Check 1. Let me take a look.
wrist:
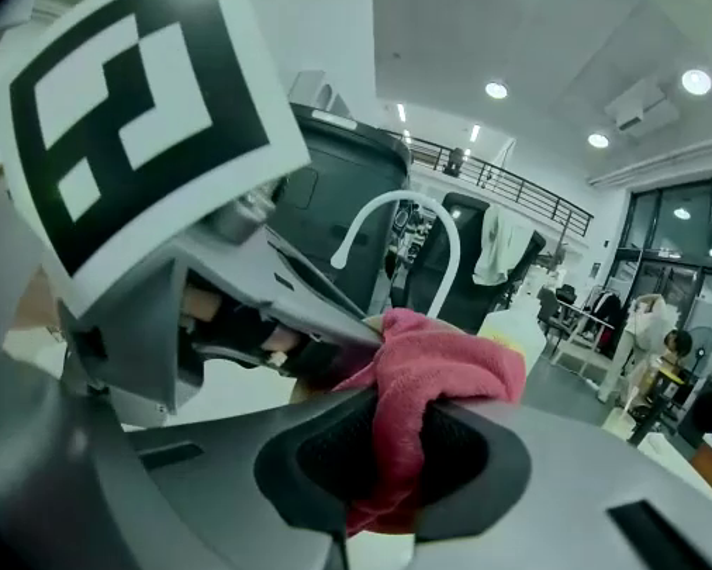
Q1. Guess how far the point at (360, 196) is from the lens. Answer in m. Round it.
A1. 0.6 meters

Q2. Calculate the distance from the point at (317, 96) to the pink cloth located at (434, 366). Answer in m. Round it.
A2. 2.2 meters

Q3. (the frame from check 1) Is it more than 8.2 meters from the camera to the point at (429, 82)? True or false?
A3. false

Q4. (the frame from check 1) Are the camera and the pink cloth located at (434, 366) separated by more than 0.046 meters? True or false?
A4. true

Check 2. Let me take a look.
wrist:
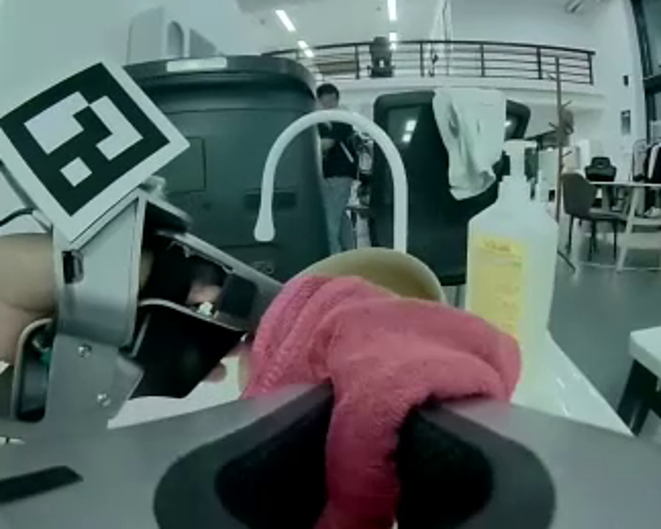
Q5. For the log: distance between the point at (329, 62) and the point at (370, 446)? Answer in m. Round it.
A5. 6.2 meters

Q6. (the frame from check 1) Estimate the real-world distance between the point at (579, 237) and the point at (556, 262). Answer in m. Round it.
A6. 4.3 meters

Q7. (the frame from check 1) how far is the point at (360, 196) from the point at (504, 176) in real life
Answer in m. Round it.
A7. 5.7 meters

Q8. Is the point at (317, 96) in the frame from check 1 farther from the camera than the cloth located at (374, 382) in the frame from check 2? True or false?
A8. true

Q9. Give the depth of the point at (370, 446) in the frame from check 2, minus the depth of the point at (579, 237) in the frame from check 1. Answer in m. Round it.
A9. -3.6 meters

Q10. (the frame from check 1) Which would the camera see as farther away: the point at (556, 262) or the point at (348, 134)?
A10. the point at (556, 262)

